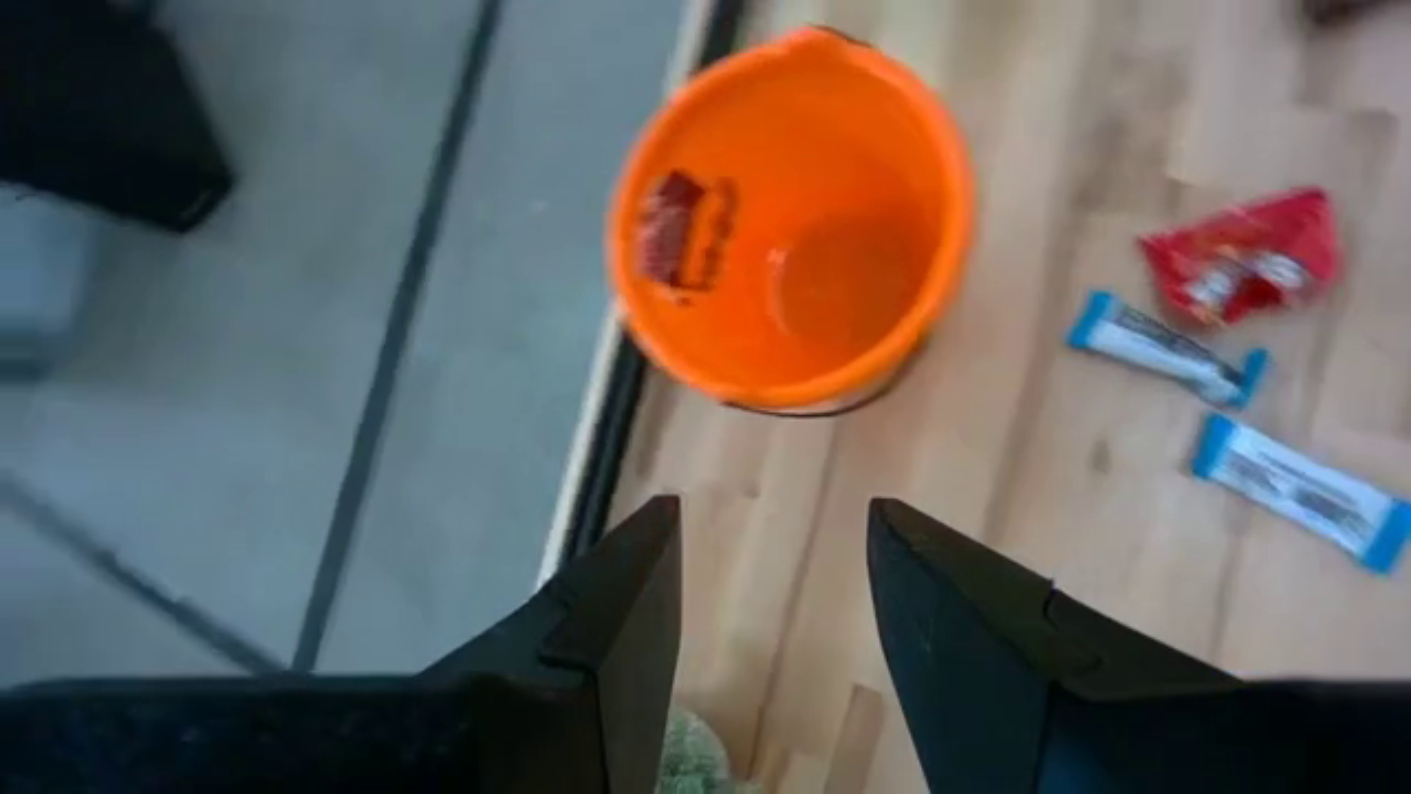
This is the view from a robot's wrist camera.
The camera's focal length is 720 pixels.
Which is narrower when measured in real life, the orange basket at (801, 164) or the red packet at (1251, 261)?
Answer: red packet
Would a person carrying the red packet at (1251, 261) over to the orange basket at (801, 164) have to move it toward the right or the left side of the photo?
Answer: left
